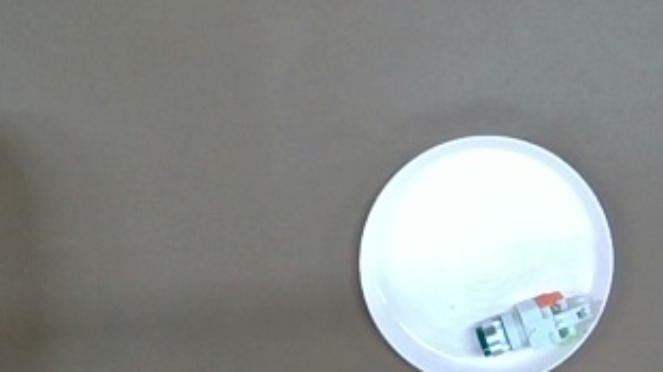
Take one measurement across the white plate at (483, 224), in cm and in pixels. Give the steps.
True size: about 18.6 cm
Edge pixels: (360, 261), (613, 261)
Size in pixels = 613 - 360 = 253 px
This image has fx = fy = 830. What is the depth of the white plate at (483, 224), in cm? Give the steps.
Distance from the camera = focal length * true size / size in pixels = 830 * 18.6 / 253 = 61.0 cm
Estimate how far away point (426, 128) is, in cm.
60.7
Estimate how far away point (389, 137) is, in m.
0.608
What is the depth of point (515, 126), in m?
0.605
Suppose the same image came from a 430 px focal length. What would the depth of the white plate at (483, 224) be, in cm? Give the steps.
Distance from the camera = focal length * true size / size in pixels = 430 * 18.6 / 253 = 31.6 cm
